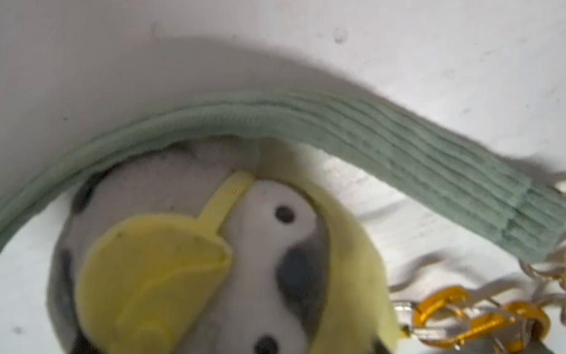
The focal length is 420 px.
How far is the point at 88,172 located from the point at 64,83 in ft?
0.071

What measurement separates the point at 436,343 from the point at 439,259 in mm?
33

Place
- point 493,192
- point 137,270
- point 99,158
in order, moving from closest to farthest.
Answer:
point 137,270 < point 99,158 < point 493,192

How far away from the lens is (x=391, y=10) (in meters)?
0.100

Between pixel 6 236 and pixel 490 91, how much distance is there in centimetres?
13.7

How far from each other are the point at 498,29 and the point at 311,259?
7.3cm

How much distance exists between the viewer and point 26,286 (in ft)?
0.405

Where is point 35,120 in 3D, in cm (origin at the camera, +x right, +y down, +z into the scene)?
(-6.3, -1.3, 9.8)

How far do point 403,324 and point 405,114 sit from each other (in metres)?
0.075

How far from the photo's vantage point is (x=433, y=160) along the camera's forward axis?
123 millimetres

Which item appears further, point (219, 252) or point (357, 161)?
point (357, 161)

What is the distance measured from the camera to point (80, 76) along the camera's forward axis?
9.5 centimetres

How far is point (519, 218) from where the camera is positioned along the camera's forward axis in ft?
0.453

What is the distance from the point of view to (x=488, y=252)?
0.148m

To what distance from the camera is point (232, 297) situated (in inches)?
3.15

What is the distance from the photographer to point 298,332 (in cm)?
8.2

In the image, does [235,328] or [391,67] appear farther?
[391,67]

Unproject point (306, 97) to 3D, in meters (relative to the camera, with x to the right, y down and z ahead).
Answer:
(0.006, -0.019, 0.106)

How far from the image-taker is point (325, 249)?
0.091 meters

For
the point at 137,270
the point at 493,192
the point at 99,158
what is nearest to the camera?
the point at 137,270

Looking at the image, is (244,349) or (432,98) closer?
(244,349)

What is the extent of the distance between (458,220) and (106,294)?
0.337 feet

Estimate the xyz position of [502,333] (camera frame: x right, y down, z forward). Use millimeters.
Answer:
(75, 49, 167)
